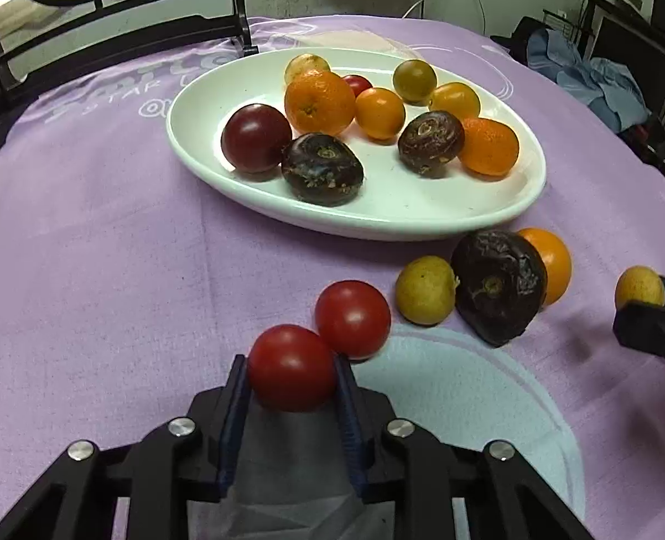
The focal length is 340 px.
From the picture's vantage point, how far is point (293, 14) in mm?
816

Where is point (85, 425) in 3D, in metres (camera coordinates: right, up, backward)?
(-0.096, -0.063, -0.098)

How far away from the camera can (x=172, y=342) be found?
126mm

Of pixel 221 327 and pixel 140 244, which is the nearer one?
pixel 221 327

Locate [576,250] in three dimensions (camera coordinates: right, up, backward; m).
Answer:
(0.157, 0.013, -0.177)

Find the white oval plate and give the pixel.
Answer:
(378, 214)

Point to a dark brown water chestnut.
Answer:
[498, 286]

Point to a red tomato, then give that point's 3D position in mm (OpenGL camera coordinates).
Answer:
[292,367], at (-12, -31, -103)

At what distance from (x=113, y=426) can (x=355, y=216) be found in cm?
12.5

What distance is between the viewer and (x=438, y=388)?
0.409 ft

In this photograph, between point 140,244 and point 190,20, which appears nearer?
point 140,244

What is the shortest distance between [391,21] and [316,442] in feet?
1.88

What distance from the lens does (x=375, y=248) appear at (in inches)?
6.46

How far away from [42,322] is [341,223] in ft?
0.50

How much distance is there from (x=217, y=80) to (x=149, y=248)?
0.16 metres

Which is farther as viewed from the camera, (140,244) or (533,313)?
(140,244)

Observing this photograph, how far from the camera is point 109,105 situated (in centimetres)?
24.5

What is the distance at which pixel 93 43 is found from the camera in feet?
2.10

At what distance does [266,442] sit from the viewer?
108 mm

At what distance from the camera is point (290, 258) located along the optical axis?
6.13 inches
